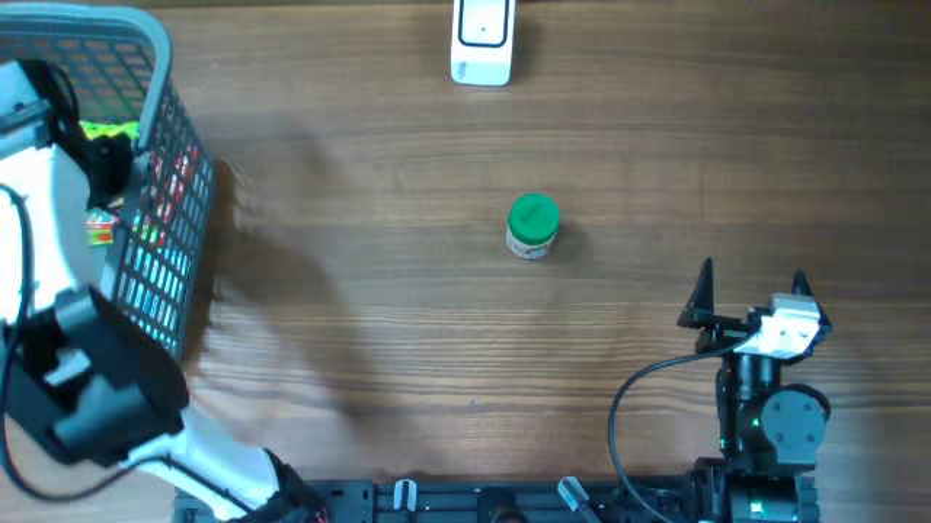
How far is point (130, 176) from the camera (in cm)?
75.2
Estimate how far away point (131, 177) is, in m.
0.752
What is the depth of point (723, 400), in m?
0.690
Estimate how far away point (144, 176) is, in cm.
77.6
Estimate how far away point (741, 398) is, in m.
0.669
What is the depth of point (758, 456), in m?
0.610
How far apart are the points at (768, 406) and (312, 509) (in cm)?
48.5
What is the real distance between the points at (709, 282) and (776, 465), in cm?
20.8
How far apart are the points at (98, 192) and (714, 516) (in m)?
0.710
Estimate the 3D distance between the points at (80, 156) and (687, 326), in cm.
61.7
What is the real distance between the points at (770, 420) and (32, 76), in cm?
75.2
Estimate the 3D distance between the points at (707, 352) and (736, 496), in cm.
15.7
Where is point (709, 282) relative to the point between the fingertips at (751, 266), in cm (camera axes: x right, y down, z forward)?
-5.5, 1.7, -2.3
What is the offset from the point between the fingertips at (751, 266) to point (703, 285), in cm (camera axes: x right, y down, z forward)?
-6.3, 2.0, -2.6
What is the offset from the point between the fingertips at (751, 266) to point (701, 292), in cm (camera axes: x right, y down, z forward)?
-6.7, 2.7, -3.3
